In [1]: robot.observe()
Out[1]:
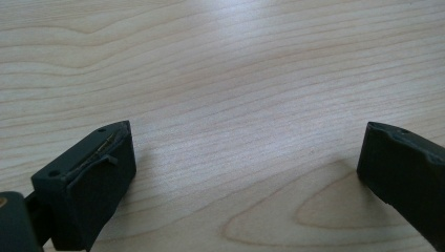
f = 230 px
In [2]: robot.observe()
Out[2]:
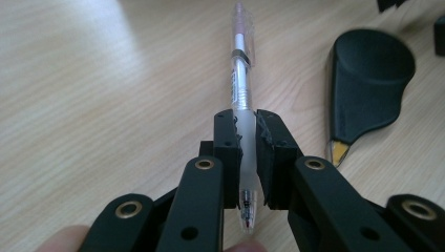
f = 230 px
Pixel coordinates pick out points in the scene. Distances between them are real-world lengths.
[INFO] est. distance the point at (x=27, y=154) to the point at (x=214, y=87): 11 centimetres.
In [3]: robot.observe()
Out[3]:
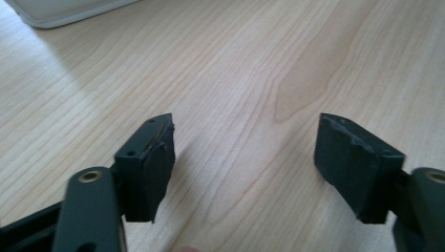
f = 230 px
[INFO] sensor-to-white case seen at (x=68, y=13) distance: 16 centimetres.
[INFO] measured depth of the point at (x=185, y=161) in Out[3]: 11 centimetres.
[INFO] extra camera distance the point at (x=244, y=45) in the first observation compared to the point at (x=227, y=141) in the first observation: 2 centimetres.
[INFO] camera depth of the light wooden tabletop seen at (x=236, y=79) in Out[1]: 11 centimetres.
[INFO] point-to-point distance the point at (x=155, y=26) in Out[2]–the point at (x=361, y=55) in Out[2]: 15 centimetres.
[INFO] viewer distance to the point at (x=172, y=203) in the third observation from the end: 9 centimetres.
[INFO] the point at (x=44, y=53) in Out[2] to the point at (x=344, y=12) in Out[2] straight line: 24 centimetres.
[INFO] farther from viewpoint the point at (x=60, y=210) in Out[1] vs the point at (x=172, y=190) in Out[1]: The point at (x=172, y=190) in Out[1].
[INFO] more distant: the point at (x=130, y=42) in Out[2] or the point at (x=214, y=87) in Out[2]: The point at (x=130, y=42) in Out[2].
